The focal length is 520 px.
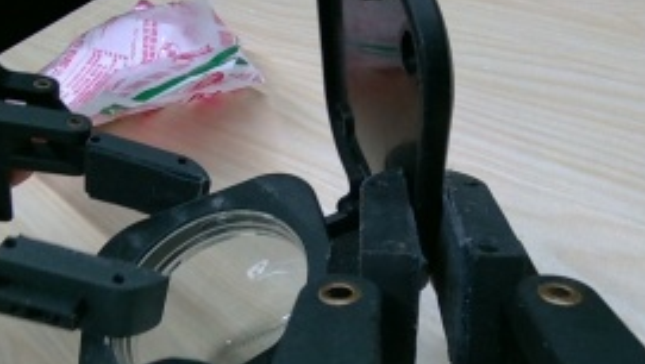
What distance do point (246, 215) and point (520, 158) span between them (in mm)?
154

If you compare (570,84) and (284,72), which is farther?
(284,72)

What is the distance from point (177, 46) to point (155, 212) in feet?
0.596

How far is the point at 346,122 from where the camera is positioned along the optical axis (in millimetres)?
169

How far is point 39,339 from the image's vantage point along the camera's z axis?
25.8cm

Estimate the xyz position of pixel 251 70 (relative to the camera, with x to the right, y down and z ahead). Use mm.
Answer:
(-42, -67, 313)

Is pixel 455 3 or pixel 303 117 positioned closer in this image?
pixel 303 117

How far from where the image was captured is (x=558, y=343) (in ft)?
0.192

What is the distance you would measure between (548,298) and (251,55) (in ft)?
1.125

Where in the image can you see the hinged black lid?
[384,63]

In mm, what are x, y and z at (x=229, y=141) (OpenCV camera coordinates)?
(-55, -25, 322)

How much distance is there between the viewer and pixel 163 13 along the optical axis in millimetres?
339

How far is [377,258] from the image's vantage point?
76mm

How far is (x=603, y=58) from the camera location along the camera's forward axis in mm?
288

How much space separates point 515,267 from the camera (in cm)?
7.3

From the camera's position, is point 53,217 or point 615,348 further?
point 53,217

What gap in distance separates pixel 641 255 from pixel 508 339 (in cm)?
16.7

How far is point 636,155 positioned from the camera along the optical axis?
0.236 m
